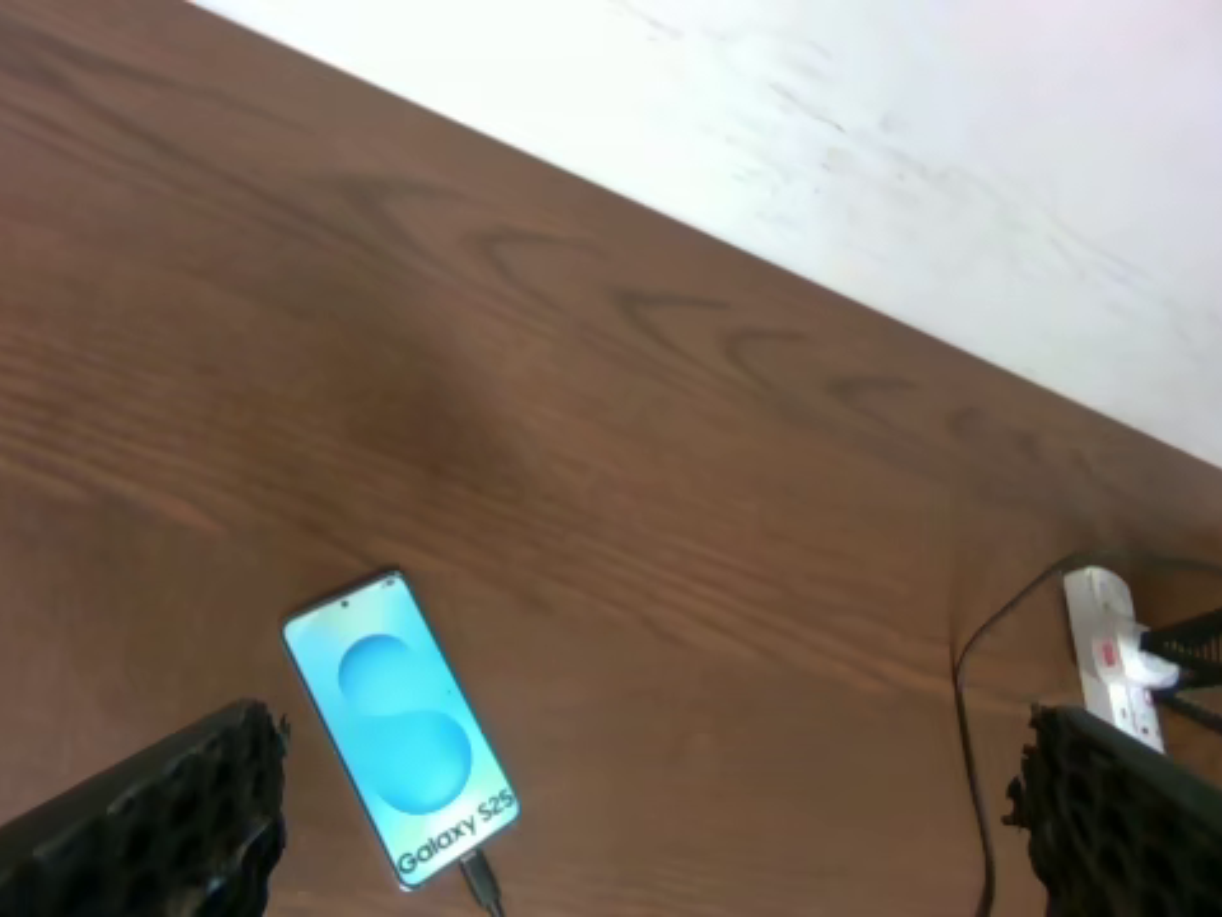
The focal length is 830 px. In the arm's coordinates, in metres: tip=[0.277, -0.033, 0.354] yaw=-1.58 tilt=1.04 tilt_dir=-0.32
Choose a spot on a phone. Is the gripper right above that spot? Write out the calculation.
Phone: pixel (380, 683)
Spot straight below the gripper: (273, 868)
Offset right in the image ~ 0.032 m
Offset up in the image ~ 0.087 m
Image right, in the arm's axes = (cos(yaw), sin(yaw)) = (cos(-1.58), sin(-1.58)) = (-0.009, -1.000)
Image up, in the arm's axes = (-sin(yaw), cos(yaw)) = (1.000, -0.009)
Move = offset right * image right + offset up * image up = 0.032 * (-0.009, -1.000) + 0.087 * (1.000, -0.009) = (0.087, -0.033) m
Target = tip + move = (0.277, -0.033) + (0.087, -0.033) = (0.364, -0.066) m
Length of the move = sqrt(0.087**2 + (-0.033)**2) = 0.093 m
Lined up (within 0.02 m)? 0.093 >= 0.02, so no
